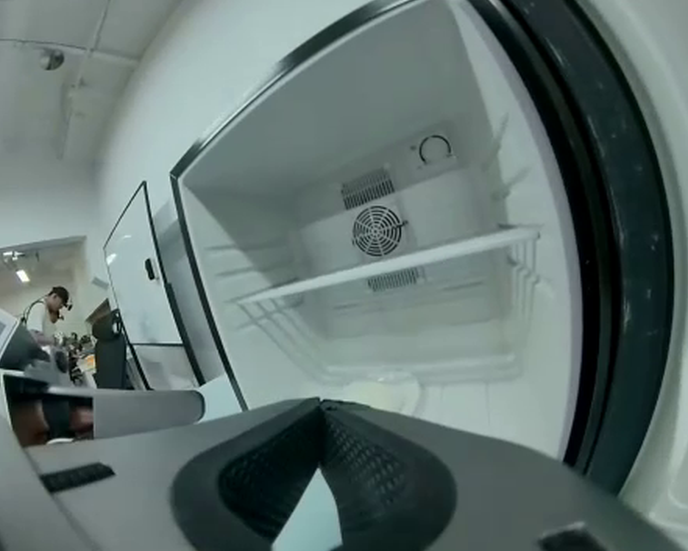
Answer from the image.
* **point (x=414, y=380) depth (from camera):** 0.354 m.
* **depth to point (x=183, y=227):** 0.281 m.
* **3D dist point (x=434, y=108) to point (x=443, y=398):** 0.383 m.
* **true distance point (x=222, y=317) to point (x=183, y=227):** 0.139 m.
* **distant one of point (x=426, y=367), point (x=222, y=317):** Point (x=426, y=367).
